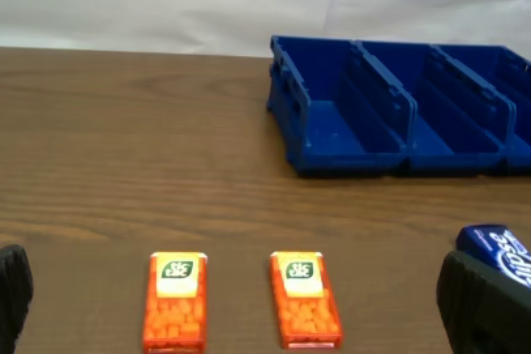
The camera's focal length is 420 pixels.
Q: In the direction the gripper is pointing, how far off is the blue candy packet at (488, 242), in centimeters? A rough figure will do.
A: About 18 centimeters, forward only.
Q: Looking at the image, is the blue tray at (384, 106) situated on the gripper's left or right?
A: Right, as far as I can tell.
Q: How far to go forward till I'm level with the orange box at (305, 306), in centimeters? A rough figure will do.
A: It's 12 centimeters.
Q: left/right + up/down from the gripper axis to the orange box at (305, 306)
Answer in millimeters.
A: It's 44 millimeters right and 153 millimeters down in the gripper's frame.
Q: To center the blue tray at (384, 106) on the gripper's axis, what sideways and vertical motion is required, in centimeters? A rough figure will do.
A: To line the gripper up with the blue tray at (384, 106) in its own frame, it should move 13 centimeters right and 10 centimeters down.
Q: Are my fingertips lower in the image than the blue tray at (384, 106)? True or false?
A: True.
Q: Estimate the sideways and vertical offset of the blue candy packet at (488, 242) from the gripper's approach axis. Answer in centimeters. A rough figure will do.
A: Shift 18 centimeters right and 15 centimeters down.
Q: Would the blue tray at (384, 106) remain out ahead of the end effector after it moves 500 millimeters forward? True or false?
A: false
